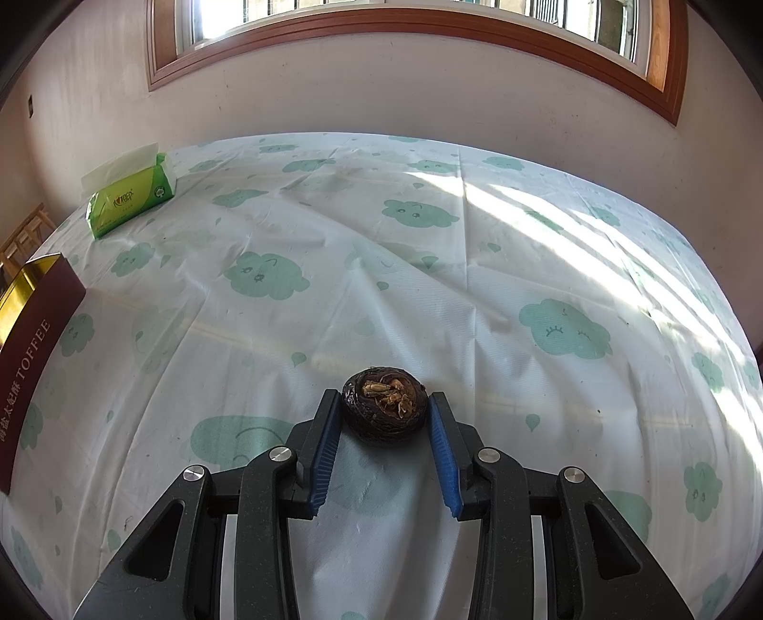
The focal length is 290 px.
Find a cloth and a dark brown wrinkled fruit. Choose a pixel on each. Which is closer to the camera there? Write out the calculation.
Cloth: at (571, 328), depth ≈ 15.7 cm
Dark brown wrinkled fruit: at (385, 403), depth ≈ 10.8 cm
Compare the depths: 10.8 < 15.7
Answer: dark brown wrinkled fruit
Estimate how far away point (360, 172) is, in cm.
29.5
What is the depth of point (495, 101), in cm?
47.0
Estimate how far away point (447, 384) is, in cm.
13.4
